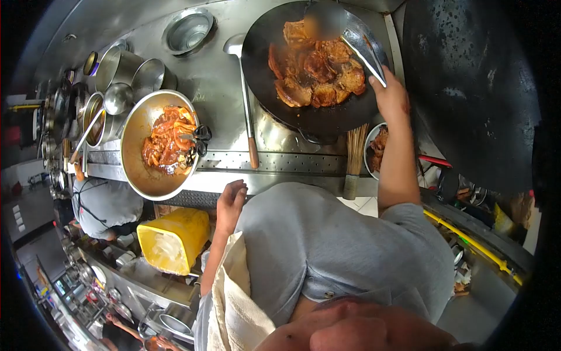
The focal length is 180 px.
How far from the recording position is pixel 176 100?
0.519 meters

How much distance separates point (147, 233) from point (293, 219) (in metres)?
1.199

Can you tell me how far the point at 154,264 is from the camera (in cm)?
95.6

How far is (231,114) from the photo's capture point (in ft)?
2.044

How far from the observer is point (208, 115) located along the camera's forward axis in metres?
0.637

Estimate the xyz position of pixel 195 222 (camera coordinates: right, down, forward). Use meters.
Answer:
(-0.576, 0.412, 1.201)

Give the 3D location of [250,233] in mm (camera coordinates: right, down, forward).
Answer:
(-41, 125, 319)

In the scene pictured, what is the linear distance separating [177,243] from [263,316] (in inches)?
47.30

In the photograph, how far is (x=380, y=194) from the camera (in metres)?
0.354

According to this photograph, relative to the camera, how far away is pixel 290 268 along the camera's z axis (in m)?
0.223

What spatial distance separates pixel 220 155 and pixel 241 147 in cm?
8.8

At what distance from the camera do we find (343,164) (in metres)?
0.642

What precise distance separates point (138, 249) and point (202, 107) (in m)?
1.590

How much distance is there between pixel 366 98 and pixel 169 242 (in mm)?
1390

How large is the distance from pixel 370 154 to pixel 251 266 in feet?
1.815

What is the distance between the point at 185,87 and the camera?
1.986ft

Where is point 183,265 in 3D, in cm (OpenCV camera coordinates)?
(-59.8, 66.4, 96.2)

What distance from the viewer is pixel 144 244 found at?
951 millimetres
